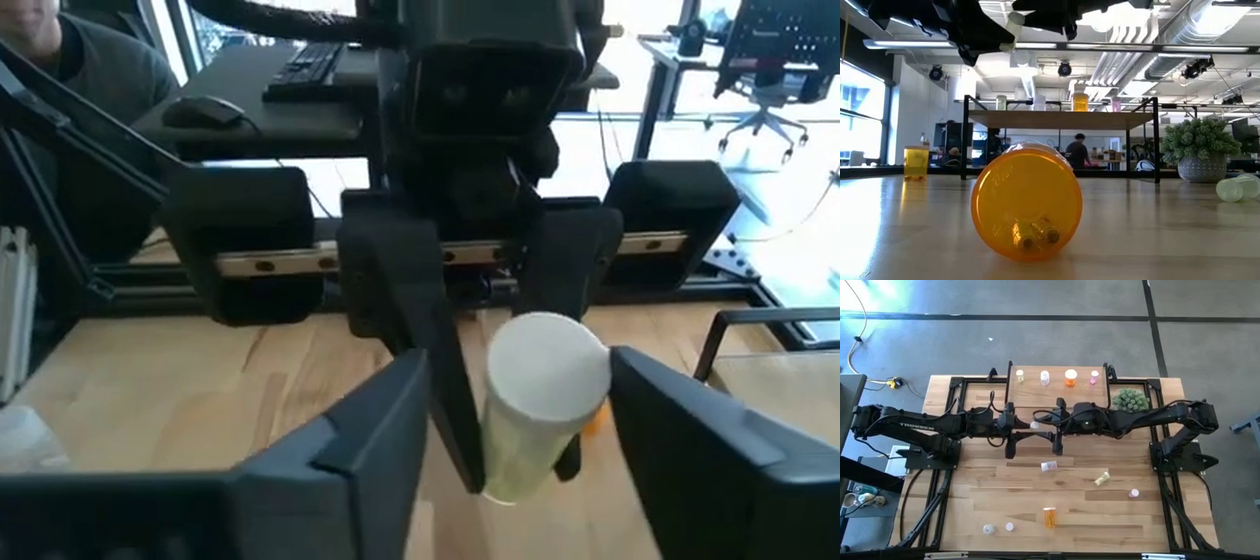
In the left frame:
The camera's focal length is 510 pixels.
the white cap at <546, 371> fingertip range: 7 millimetres.
